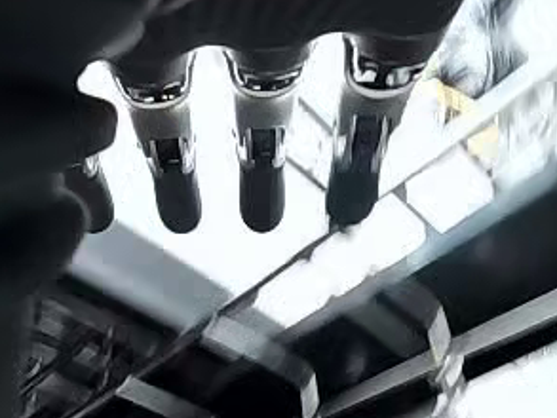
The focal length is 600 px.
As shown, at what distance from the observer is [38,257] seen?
62mm

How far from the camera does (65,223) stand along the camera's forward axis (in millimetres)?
66

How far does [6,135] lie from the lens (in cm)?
5.6

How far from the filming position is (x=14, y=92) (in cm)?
5.6

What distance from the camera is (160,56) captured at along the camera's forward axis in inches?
3.95

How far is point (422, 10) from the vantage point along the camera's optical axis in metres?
0.10

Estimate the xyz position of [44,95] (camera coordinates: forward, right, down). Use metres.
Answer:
(0.059, -0.023, -0.011)

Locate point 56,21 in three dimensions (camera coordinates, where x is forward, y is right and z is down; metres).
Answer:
(0.057, -0.021, -0.017)

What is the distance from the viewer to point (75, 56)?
0.202ft

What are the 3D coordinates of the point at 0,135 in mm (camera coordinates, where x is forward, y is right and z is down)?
(56, -26, -7)

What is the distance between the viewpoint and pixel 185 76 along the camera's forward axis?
0.14 m

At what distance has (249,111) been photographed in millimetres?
156
